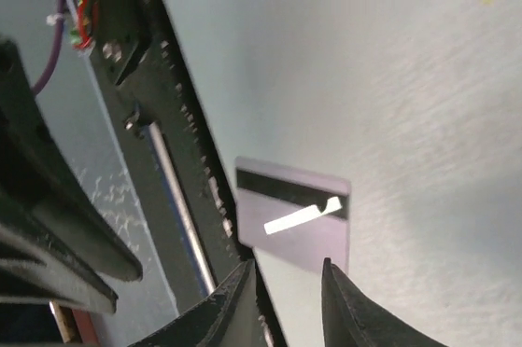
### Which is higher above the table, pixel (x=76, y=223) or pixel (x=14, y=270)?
Pixel (x=14, y=270).

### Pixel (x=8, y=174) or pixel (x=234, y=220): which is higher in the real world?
Pixel (x=8, y=174).

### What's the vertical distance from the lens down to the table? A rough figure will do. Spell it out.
Six inches.

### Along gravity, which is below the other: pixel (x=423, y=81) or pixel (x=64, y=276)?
Pixel (x=423, y=81).

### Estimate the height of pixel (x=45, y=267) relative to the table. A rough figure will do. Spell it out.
Four inches.

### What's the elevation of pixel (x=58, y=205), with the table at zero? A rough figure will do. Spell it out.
Four inches.

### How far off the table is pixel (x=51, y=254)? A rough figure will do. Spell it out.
Four inches.

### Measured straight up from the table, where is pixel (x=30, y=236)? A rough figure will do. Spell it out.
Four inches.

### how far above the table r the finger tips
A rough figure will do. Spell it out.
Two inches.

